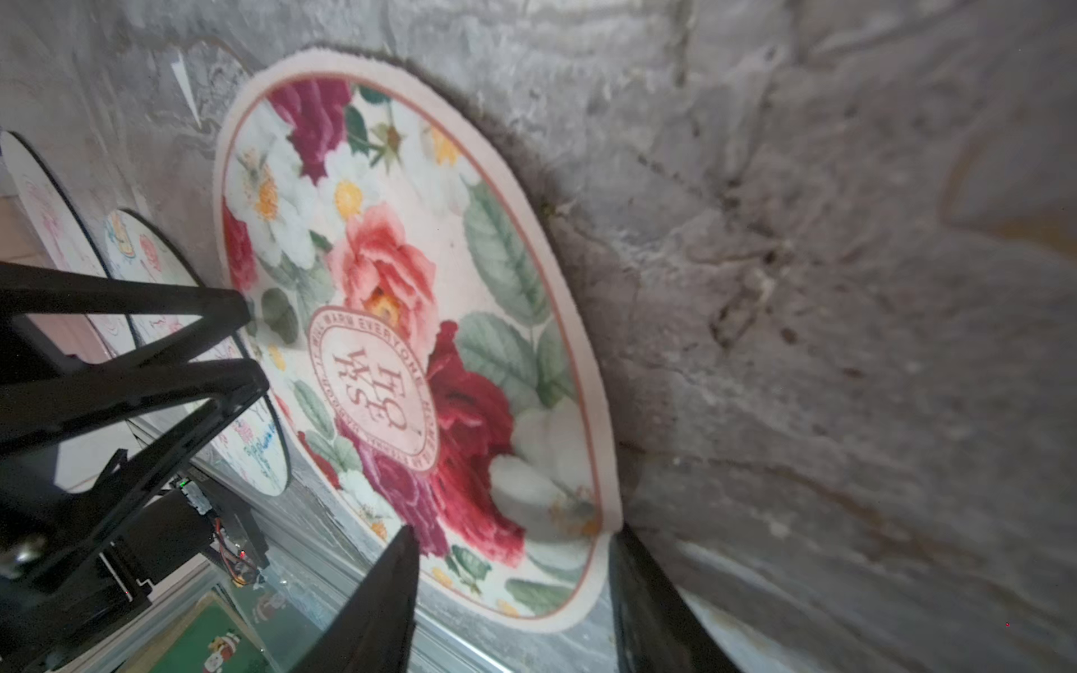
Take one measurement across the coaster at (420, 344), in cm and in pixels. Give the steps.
Real span ≈ 17.6 cm
Edge pixels: (281, 62), (564, 628)
Span in the image = sqrt((564 - 281)^2 + (628 - 62)^2) = 633 px
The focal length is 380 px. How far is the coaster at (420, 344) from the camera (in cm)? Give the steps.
Distance = focal length * real span / span in the image = 380 * 17.6 / 633 = 10.6 cm
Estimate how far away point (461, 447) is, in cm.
11.6
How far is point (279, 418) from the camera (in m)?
0.196
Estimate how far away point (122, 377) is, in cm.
11.3
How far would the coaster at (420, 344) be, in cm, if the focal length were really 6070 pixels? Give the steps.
Distance = focal length * real span / span in the image = 6070 * 17.6 / 633 = 168.8 cm
